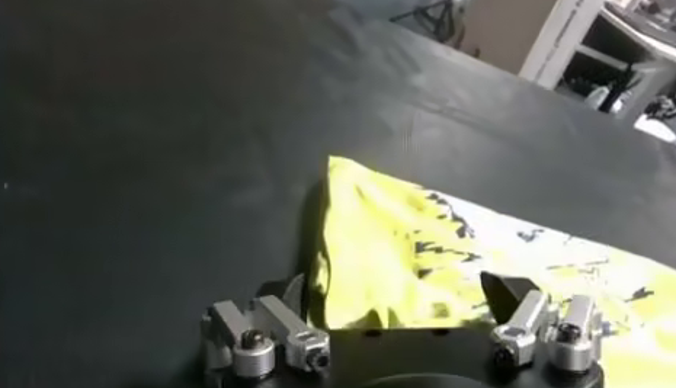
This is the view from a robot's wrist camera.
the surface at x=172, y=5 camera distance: 17.0 in
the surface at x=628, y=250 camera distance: 14.4 in
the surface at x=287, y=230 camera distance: 10.3 in
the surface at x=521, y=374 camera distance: 6.0 in
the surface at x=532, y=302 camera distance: 7.5 in
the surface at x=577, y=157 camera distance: 18.5 in
